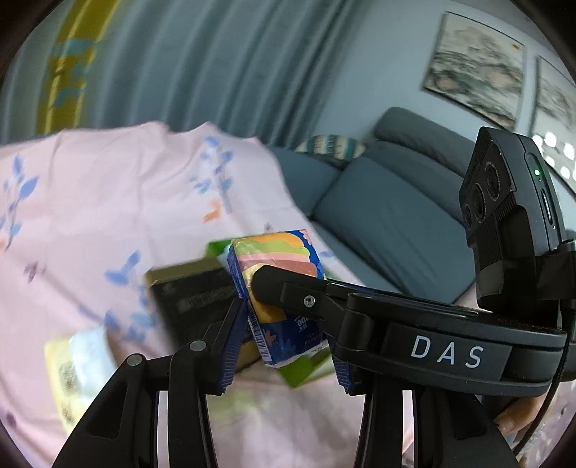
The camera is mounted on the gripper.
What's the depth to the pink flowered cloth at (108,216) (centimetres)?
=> Somewhere near 37.7 centimetres.
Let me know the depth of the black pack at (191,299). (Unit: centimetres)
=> Its depth is about 23.8 centimetres.
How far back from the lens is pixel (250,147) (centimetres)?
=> 67.1 centimetres or so.
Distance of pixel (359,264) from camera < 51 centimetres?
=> no
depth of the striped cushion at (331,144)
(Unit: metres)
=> About 0.969 metres from the camera.
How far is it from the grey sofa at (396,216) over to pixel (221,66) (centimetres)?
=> roughly 96.5 centimetres
